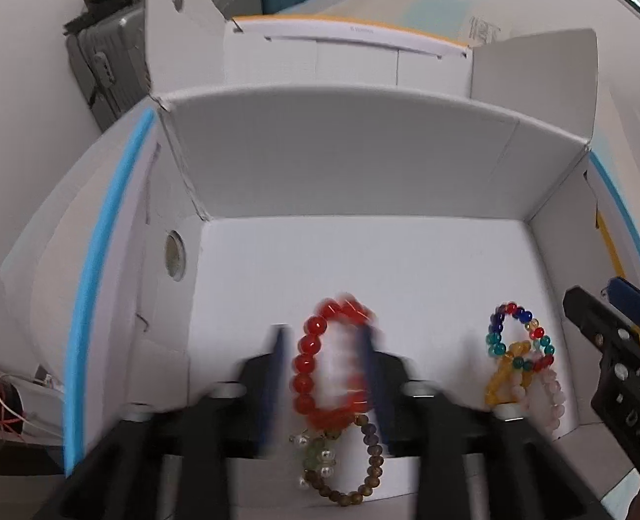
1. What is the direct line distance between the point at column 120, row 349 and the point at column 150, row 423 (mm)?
57
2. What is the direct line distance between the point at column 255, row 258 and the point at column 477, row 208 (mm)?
202
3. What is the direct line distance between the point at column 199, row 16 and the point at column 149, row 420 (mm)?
298
